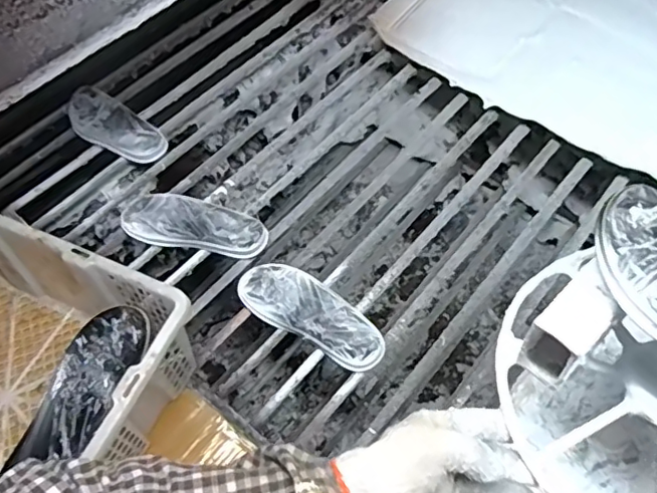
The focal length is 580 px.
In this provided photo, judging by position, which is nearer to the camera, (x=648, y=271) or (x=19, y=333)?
(x=648, y=271)

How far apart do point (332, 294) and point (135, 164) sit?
46.6 centimetres

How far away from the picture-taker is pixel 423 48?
1175 mm

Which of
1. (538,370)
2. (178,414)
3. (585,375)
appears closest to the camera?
(538,370)

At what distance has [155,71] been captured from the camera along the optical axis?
1.242 metres

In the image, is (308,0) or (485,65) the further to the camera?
(308,0)

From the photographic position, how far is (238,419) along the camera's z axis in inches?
29.70

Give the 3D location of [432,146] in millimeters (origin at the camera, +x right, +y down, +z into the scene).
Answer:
(255, -243, 1425)

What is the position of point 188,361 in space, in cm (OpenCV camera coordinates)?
(-17.8, 14.8, 73.3)

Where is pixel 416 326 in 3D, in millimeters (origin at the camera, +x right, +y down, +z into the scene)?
(133, 122, 868)

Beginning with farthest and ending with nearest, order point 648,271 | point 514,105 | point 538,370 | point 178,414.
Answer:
1. point 514,105
2. point 178,414
3. point 538,370
4. point 648,271

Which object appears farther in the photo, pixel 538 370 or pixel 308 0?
pixel 308 0

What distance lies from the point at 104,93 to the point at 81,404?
71.3 centimetres

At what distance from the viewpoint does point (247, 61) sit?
1224mm

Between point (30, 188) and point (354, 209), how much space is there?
59.5 centimetres

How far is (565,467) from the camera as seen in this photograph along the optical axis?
605mm

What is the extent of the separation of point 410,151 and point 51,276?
2.102 feet

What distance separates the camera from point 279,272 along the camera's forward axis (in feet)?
2.891

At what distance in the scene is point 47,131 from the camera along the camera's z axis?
44.43 inches

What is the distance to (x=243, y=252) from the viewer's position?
922 mm

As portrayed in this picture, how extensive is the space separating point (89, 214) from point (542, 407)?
32.67 inches

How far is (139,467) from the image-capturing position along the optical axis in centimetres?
42.6

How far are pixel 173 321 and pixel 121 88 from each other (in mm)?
739
